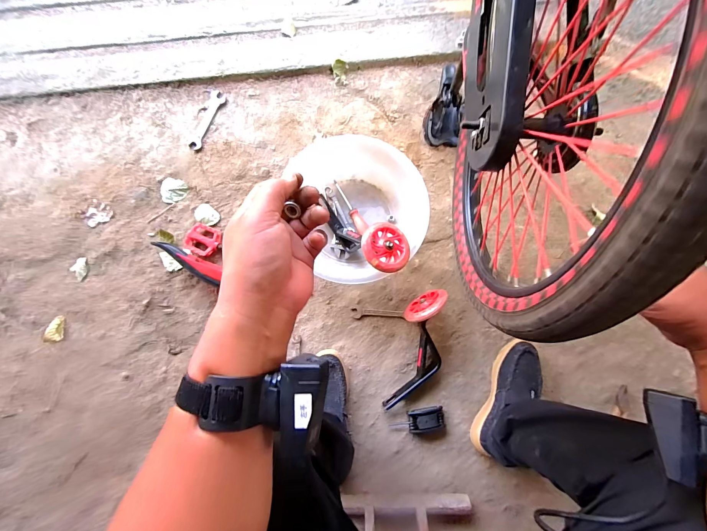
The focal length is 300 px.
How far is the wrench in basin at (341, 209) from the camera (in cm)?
78.4
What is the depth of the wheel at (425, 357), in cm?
68.8
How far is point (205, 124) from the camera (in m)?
0.826
